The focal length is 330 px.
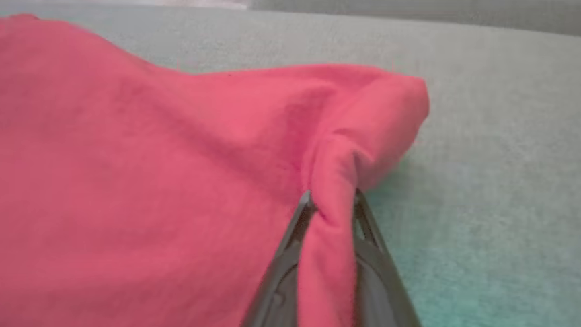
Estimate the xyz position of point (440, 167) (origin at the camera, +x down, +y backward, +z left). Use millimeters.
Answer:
(2, -138, -65)

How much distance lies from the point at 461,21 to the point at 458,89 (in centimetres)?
24.5

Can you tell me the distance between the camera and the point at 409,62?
0.658 ft

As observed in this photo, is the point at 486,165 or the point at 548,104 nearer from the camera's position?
the point at 486,165

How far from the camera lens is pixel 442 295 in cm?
10.4

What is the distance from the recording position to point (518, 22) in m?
0.344

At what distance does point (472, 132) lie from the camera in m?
0.151

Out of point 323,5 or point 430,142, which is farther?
point 323,5

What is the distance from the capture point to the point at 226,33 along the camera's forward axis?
252mm

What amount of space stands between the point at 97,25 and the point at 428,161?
11.05 inches

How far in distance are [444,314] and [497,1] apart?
0.381 metres

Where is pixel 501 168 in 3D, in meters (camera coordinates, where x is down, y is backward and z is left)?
(0.002, -0.134, -0.092)

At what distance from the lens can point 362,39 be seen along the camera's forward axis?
22.9 cm

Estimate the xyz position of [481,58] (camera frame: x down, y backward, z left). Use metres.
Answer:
(-0.068, -0.202, -0.123)

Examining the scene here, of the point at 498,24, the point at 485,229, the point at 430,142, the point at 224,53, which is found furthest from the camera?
the point at 498,24

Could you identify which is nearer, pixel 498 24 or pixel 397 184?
pixel 397 184

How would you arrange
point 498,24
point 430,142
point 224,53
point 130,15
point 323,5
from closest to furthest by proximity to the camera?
point 430,142, point 224,53, point 130,15, point 498,24, point 323,5

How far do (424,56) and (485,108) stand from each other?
0.061 metres

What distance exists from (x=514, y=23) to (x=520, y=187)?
316mm

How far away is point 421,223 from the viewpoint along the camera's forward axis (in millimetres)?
122

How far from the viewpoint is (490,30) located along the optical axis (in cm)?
23.7

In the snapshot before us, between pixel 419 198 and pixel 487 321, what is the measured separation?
0.049 metres

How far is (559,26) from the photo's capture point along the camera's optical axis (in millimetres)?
333
